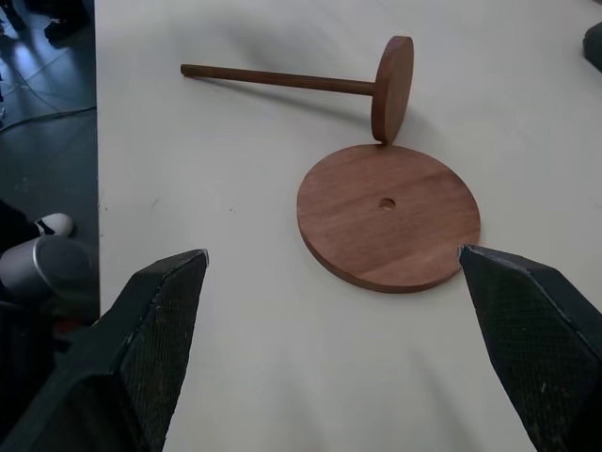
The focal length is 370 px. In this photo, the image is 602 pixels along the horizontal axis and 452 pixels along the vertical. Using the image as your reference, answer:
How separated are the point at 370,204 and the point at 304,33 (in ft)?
0.944

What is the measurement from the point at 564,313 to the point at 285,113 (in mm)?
326

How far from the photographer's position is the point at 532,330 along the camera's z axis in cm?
7.1

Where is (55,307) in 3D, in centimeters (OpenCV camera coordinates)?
(-25.9, 8.8, 39.5)

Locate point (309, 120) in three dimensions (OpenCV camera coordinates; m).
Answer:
(0.013, -0.101, 0.354)

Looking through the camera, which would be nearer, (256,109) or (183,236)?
(183,236)

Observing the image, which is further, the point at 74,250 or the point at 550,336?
the point at 74,250

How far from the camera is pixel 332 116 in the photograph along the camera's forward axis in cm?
35.8

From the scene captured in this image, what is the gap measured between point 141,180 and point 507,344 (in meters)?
0.296

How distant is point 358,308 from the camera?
0.777ft

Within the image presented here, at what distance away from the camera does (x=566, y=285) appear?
2.78 inches

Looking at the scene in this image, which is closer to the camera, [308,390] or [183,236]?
[308,390]

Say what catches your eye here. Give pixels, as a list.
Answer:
- floor (47, 189)

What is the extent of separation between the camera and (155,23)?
476 millimetres

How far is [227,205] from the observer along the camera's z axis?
0.954 ft

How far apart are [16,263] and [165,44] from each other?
0.975ft

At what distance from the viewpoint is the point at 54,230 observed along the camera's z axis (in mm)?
1110

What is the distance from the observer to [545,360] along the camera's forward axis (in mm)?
67
